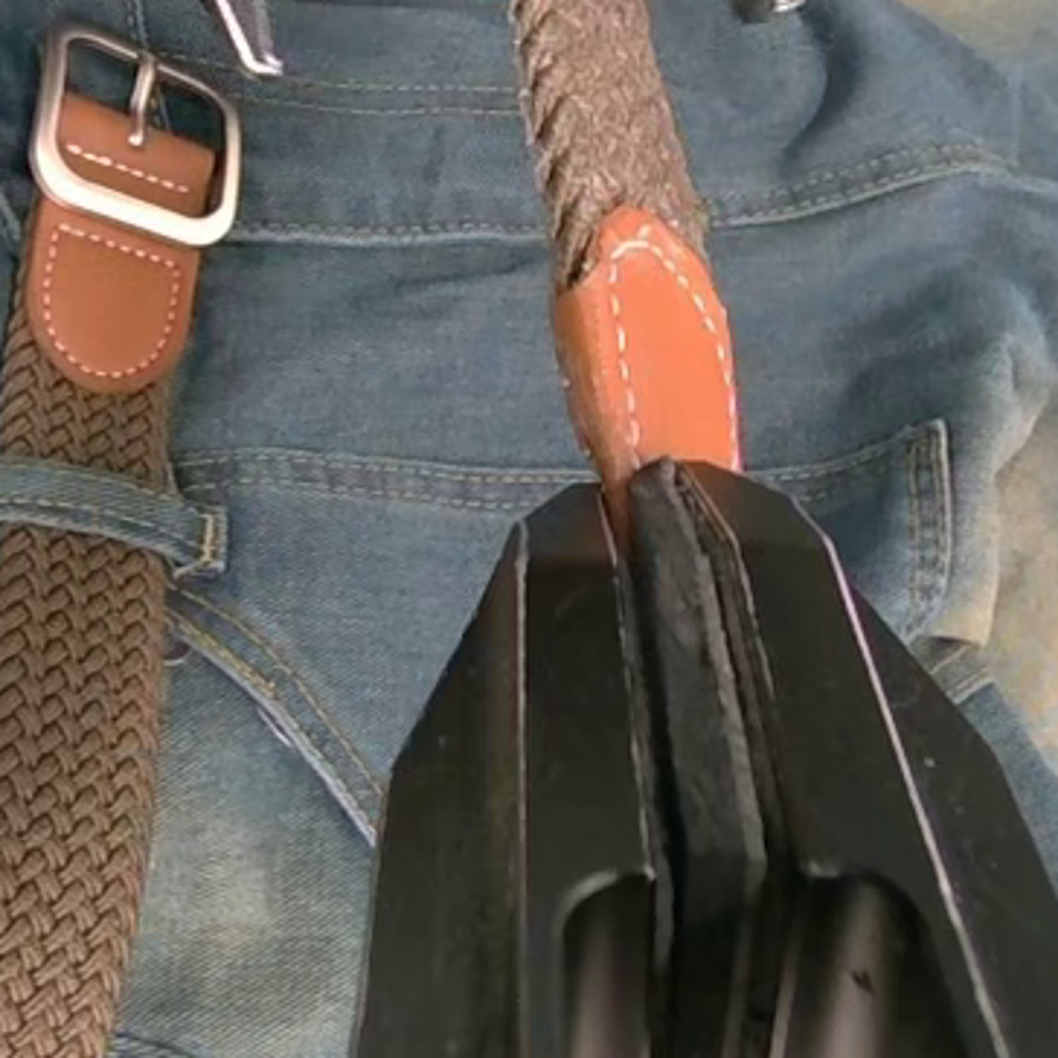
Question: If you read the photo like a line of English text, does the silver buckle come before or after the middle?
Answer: Before

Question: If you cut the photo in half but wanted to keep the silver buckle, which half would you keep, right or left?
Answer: Left

